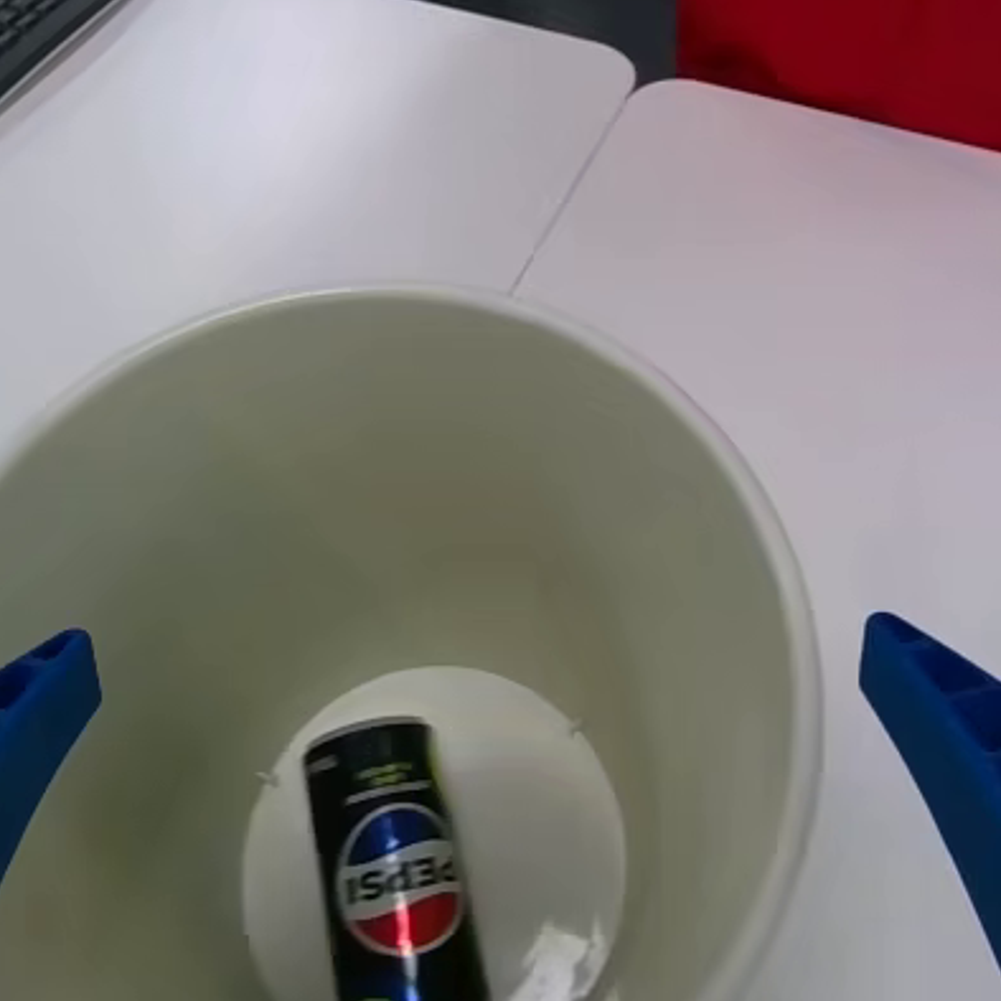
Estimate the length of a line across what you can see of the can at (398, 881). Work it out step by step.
Real span: about 4.9 cm
Endpoints: (324, 896), (461, 869)
Span in the image = sqrt((461 - 324)^2 + (896 - 869)^2) = 140 px
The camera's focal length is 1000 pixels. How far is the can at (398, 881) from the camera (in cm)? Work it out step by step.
Depth = focal length * real span / span in the image = 1000 * 4.9 / 140 = 35.0 cm
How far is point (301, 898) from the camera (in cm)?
37.7
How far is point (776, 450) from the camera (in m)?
0.503
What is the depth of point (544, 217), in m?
0.608
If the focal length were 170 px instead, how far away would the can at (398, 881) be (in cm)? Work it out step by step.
Depth = focal length * real span / span in the image = 170 * 4.9 / 140 = 6.0 cm
